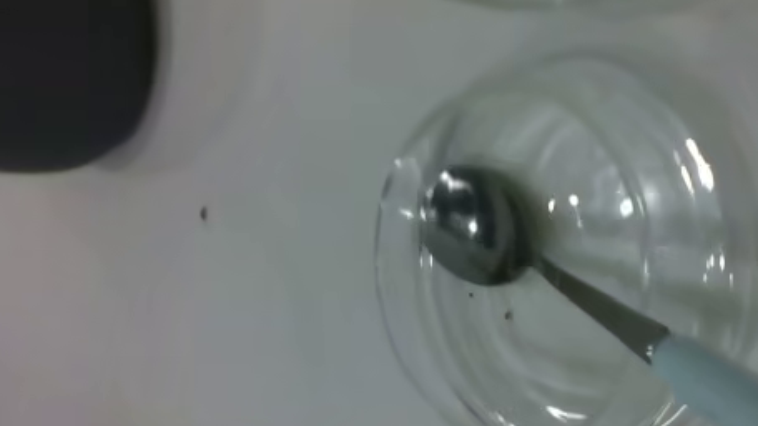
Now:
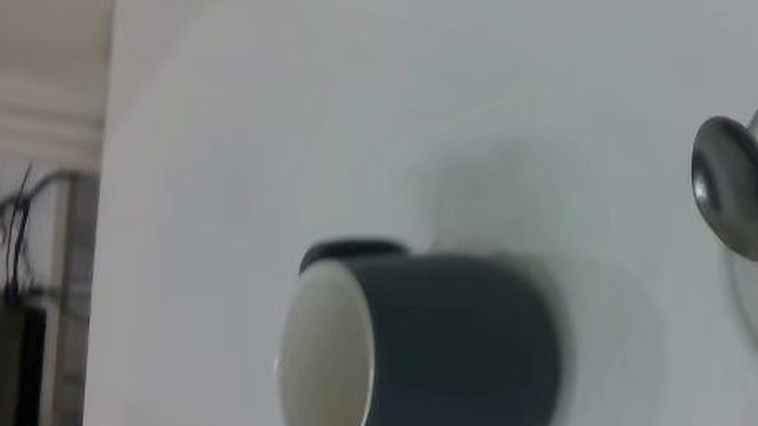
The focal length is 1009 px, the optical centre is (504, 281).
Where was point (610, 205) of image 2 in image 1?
out of view
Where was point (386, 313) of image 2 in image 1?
out of view
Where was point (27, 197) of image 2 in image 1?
out of view
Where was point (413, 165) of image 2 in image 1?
out of view
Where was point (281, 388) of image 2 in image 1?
out of view
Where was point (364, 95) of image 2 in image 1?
out of view
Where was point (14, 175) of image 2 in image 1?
out of view
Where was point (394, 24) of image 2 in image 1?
out of view
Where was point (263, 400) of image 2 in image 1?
out of view
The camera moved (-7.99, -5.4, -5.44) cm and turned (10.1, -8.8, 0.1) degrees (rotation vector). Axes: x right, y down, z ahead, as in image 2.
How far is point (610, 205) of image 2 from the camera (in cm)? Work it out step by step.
Same point in image 1: out of view, so can't triangulate
Depth by eye ≈ 38.3 cm
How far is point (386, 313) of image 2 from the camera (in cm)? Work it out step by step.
Same point in image 1: out of view, so can't triangulate
Depth by eye ≈ 35.1 cm
